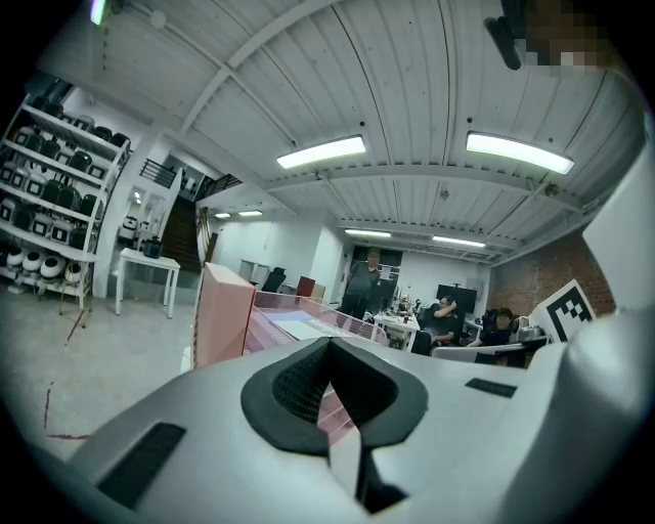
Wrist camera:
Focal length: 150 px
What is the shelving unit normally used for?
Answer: It's normally used for storing and organizing items.
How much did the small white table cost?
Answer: I can't tell the table's price from the photo.
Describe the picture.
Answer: A fisheye view over a black-and-grey gripper shows a large workshop or office with a white ribbed ceiling, a loaded shelving unit on the left, and people around desks in the background.
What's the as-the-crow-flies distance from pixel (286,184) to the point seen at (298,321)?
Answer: 3.08 metres
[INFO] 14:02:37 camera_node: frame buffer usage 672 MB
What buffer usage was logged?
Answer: 672 MB
